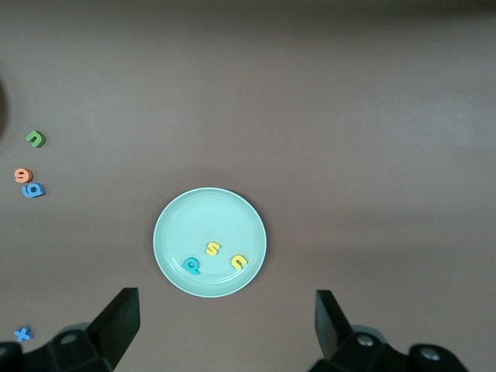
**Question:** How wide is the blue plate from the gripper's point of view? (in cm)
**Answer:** Roughly 19.7 centimeters.

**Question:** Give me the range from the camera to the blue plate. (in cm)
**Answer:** Looks like 54.1 centimeters.

